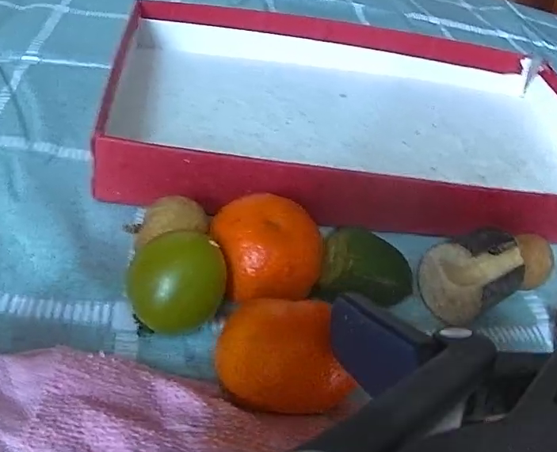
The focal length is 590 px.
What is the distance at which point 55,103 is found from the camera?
0.311 meters

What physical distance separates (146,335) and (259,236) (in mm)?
52

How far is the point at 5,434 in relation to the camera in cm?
13.8

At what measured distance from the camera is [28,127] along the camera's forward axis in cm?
28.8

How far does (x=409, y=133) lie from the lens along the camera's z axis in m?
0.361

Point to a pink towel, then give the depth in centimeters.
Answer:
[87,404], 15.3 centimeters

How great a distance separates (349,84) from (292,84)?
4.4 centimetres

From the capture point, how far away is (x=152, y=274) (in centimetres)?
18.5

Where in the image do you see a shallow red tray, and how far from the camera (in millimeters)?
(359, 197), 257 millimeters

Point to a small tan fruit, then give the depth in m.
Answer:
[169, 218], 0.214 m

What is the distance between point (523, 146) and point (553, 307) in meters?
0.157

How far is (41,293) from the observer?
0.204m

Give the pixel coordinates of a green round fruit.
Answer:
(177,282)

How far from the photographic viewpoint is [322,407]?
6.73 inches

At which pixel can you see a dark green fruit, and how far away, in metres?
[362,265], 0.223 metres

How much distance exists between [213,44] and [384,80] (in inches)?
4.94

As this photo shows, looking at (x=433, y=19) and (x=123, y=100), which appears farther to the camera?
(x=433, y=19)

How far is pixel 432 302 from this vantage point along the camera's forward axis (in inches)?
9.32

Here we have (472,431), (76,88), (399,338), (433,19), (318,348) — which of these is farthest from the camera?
(433,19)

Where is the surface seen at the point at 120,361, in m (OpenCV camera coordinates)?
(-0.047, 0.042, 0.174)

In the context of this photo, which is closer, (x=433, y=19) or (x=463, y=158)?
(x=463, y=158)

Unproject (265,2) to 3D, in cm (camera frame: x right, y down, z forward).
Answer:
(-0.7, -20.6, 52.4)
